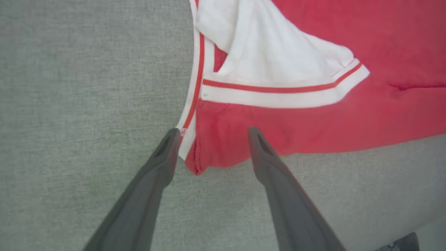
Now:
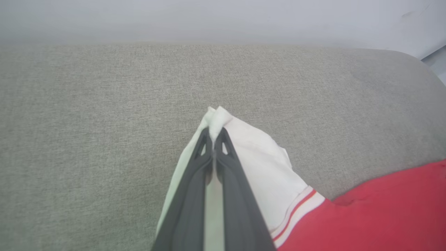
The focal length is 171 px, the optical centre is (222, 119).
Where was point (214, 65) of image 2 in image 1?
out of view
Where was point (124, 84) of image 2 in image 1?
out of view
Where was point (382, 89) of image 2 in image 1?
out of view
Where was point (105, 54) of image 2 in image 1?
out of view
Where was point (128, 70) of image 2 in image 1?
out of view
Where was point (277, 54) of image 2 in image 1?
out of view
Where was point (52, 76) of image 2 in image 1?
out of view
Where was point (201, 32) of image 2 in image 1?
out of view
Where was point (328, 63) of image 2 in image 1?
out of view
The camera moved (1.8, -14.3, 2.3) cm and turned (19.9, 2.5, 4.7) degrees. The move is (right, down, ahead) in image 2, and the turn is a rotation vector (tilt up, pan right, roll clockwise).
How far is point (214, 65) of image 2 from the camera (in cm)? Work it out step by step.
In image 1: out of view, so can't triangulate
Depth by eye ≈ 24.1 cm
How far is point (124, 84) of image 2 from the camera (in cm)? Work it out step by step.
In image 1: out of view, so can't triangulate
Depth by eye ≈ 19.6 cm
